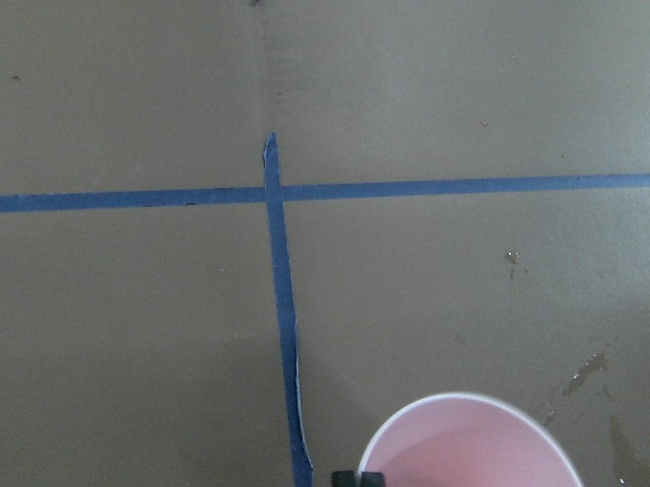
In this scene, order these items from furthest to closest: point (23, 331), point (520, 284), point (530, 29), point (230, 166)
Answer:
1. point (530, 29)
2. point (520, 284)
3. point (230, 166)
4. point (23, 331)

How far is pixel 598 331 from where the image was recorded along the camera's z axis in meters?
0.31

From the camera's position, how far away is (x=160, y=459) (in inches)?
9.34

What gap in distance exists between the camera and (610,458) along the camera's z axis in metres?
0.29

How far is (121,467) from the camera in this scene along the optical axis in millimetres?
235

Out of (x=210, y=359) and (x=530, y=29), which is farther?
(x=530, y=29)

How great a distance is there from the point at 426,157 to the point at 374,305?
0.10 m

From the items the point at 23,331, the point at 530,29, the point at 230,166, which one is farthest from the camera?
the point at 530,29

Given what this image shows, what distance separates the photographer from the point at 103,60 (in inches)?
11.15

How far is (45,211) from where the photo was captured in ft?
0.83

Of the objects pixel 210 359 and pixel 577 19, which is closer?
pixel 210 359

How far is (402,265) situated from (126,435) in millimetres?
175

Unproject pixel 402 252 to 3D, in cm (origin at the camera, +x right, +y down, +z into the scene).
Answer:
(4.6, 0.4, 28.4)

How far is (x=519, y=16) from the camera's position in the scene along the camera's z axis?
1.197ft

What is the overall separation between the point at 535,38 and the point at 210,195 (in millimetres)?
276

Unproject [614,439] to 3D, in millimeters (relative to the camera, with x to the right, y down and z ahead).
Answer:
(180, 121, 292)

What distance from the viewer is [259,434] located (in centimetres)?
25.0

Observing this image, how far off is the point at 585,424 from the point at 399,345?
129mm

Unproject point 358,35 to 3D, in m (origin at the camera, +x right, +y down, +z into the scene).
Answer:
(0.023, -0.147, 0.328)

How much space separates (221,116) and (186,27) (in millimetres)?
68

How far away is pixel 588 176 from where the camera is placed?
0.33m

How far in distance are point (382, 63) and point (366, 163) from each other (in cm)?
8.0
